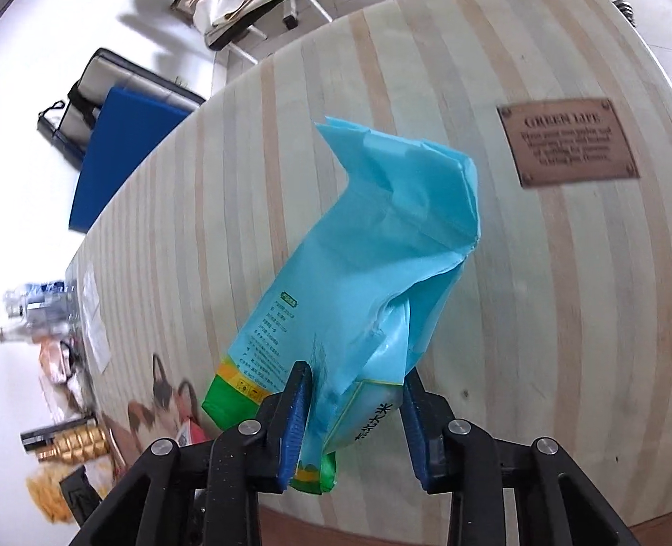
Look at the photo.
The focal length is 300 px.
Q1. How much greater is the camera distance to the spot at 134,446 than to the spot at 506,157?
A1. Roughly 25.6 centimetres.

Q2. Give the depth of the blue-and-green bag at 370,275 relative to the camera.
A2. Roughly 11.0 centimetres.

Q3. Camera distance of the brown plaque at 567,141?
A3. Roughly 10.4 centimetres.

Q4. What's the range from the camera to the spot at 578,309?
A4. Roughly 10.5 centimetres.

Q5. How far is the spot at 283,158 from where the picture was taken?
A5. Roughly 18.5 centimetres.

